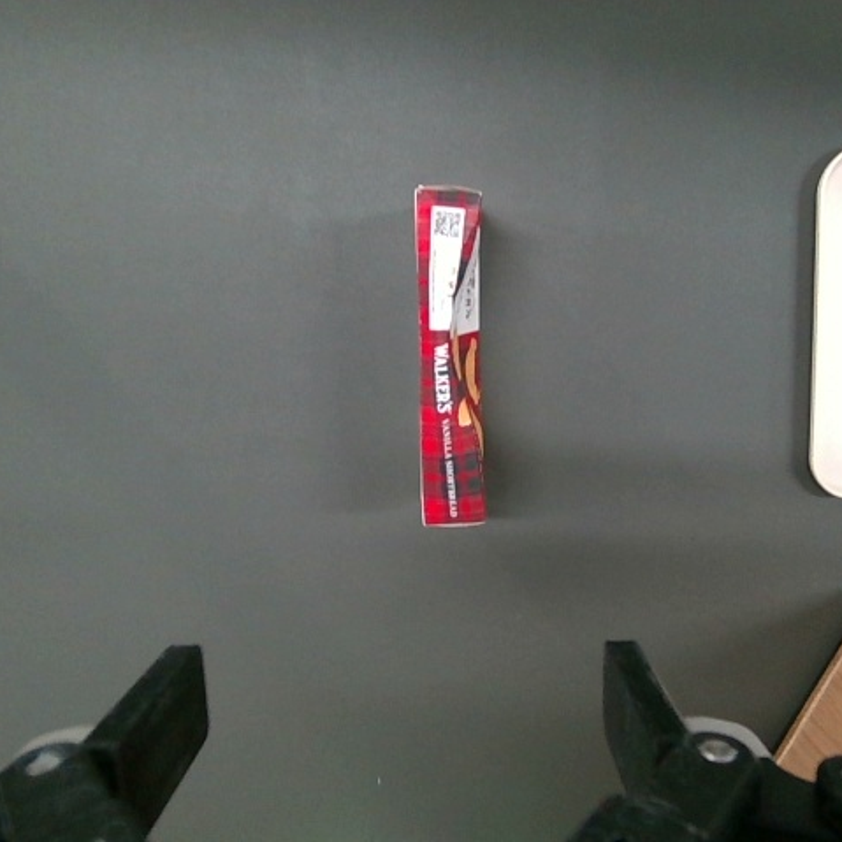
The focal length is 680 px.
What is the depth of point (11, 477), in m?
0.543
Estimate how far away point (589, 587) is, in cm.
55.8
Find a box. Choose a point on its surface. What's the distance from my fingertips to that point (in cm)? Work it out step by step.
Where the fingertips would meet: pixel (399, 647), depth ≈ 16.3 cm
Box: pixel (447, 210), depth ≈ 39.3 cm
Ahead = object depth − fingertip depth = 39.3 − 16.3 = 23.0 cm
Right of the fingertips ≈ 1.1 cm
Down from the fingertips ≈ -17.9 cm
Distance = √(ahead² + right² + down²) = √(23.0² + 1.1² + (-17.9)²) = 29.2 cm
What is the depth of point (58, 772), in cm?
10.1
